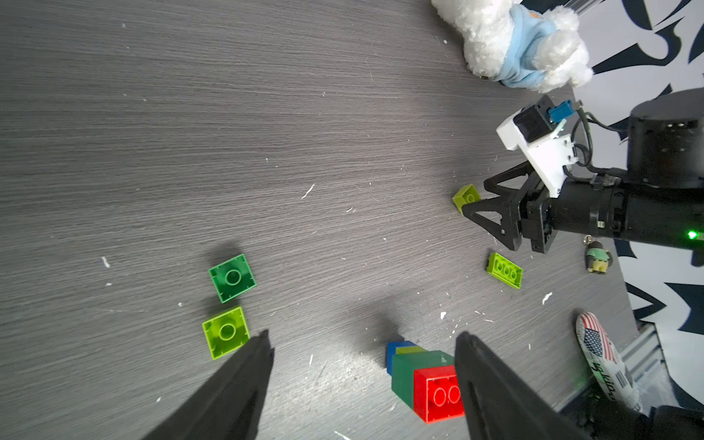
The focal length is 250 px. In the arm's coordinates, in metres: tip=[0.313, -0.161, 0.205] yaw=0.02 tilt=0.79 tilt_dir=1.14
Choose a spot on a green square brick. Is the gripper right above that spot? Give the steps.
Green square brick: at (409, 362)
Going straight down, the gripper lands at: (287, 300)
Gap right in the picture ~ 0.107 m
Gap up in the picture ~ -0.052 m
Picture right, in the arm's axes = (cos(yaw), sin(yaw)) = (cos(0.02), sin(0.02)) = (1.000, 0.020)
Picture up, in the arm's axes = (-sin(yaw), cos(yaw)) = (-0.020, 1.000)
Move = gap right * picture right + gap up * picture up = 0.107 * (1.000, 0.020) + (-0.052) * (-0.020, 1.000) = (0.108, -0.050) m
Target = tip + move = (0.313, -0.161) + (0.108, -0.050) = (0.421, -0.211) m
Length of the move = sqrt(0.108**2 + (-0.050)**2) = 0.119 m
Lined up (within 0.02 m)? 0.119 >= 0.02, so no
